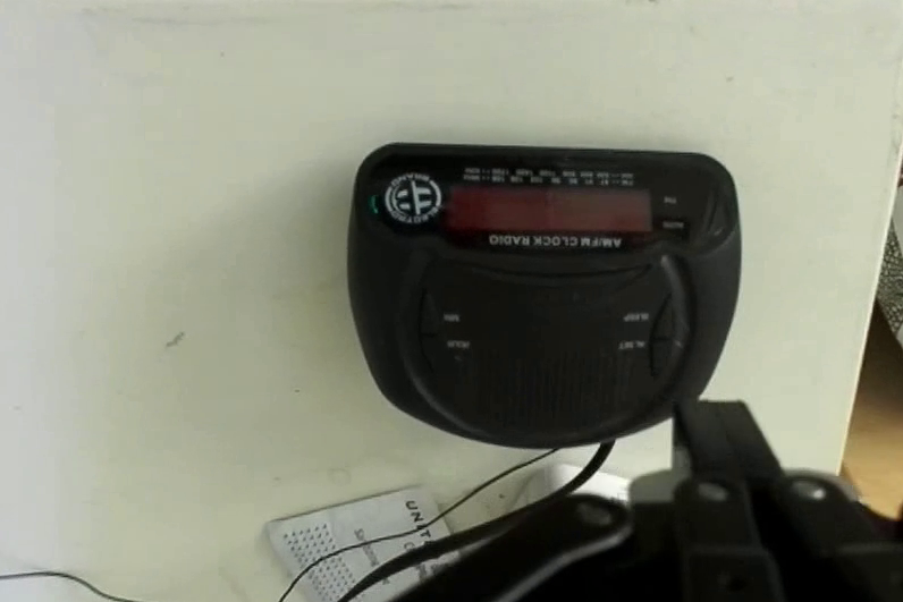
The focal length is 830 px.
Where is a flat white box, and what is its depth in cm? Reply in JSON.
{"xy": [380, 522], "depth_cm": 37.4}
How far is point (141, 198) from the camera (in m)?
0.299
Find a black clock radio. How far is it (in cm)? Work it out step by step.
Position in the image: (539, 384)
Opposite edges: (350, 291), (735, 304)
Size in the image = √((735 - 350)² + (304 - 291)²) = 385 px
True size ≈ 13.2 cm
Depth = focal length · true size / size in the image = 830 · 13.2 / 385 = 28.5 cm
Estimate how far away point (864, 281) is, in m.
0.329
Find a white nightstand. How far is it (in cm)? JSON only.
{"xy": [120, 225], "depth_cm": 30.4}
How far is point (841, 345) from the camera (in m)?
0.343
